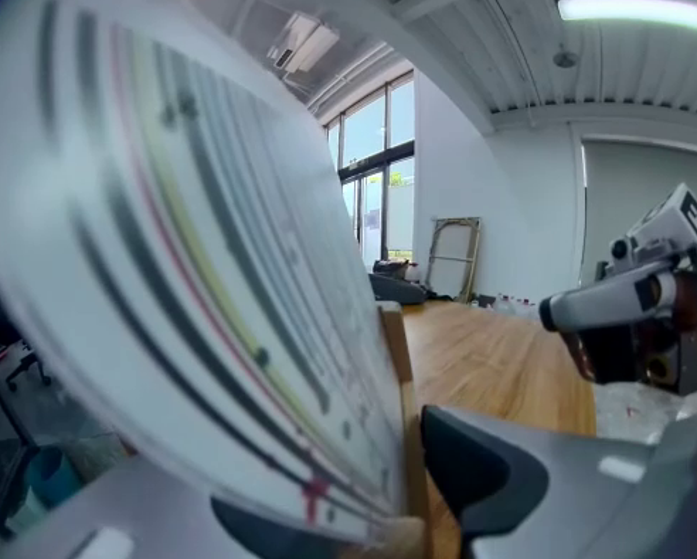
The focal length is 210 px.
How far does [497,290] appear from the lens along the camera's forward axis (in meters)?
2.39

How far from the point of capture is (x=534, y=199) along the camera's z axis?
1.98m

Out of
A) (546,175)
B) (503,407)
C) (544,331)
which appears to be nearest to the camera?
(503,407)

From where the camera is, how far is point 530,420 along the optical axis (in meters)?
0.19

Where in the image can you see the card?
(201, 295)

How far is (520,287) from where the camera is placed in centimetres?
217.2

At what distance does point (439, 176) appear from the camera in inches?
115.00

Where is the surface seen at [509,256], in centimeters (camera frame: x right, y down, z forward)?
(200.3, -34.1, 226.8)

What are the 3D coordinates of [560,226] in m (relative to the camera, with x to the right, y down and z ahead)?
(2.416, -0.699, 1.789)

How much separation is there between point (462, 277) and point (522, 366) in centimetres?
266.0

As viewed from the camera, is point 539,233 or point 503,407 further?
point 539,233

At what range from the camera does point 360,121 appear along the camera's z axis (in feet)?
14.90

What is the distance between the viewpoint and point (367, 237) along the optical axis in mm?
4650

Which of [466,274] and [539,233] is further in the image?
[466,274]

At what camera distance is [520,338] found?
1.524 feet

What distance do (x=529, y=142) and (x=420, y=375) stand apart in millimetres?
3252

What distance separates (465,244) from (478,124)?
1613 millimetres

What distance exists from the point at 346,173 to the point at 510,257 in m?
4.03
